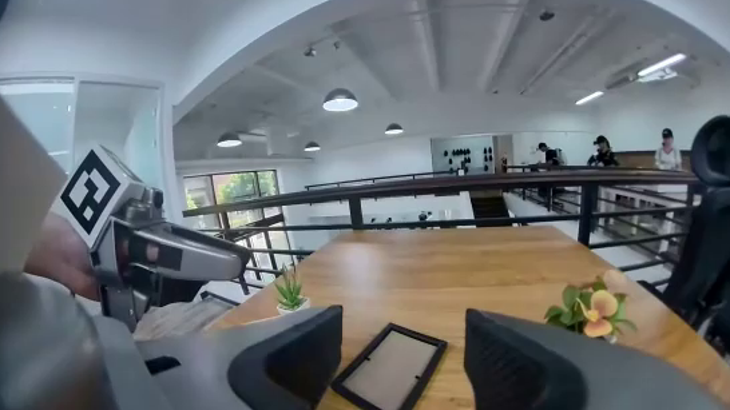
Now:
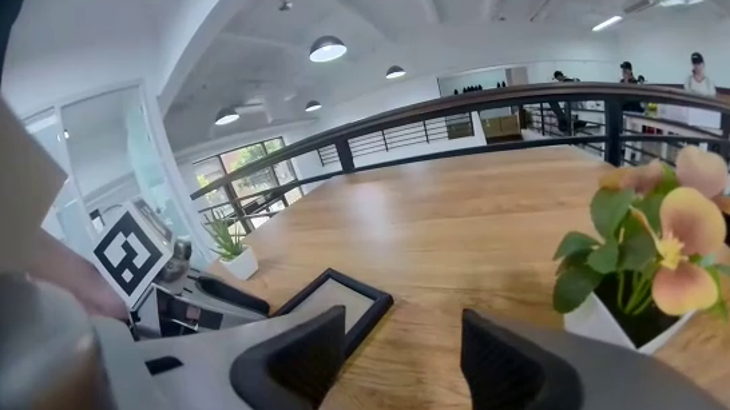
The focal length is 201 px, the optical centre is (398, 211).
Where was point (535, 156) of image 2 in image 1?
[523, 235]
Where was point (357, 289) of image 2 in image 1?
[418, 338]
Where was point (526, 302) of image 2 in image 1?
hidden
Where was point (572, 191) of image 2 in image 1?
[553, 268]
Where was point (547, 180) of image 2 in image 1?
[534, 259]
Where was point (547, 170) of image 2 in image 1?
[533, 249]
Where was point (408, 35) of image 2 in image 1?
[410, 97]
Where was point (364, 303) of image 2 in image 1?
[426, 348]
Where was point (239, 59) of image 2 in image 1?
[254, 89]
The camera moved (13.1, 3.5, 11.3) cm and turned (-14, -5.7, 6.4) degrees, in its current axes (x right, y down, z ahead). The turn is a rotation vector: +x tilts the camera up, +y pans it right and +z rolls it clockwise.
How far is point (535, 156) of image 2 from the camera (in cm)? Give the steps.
Same point in image 1: (523, 235)
Lens distortion: too large to triangulate
Estimated depth ≈ 53.7 cm
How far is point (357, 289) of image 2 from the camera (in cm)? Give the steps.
Same point in image 1: (418, 338)
Lens distortion: too large to triangulate
Estimated depth ≈ 22.3 cm
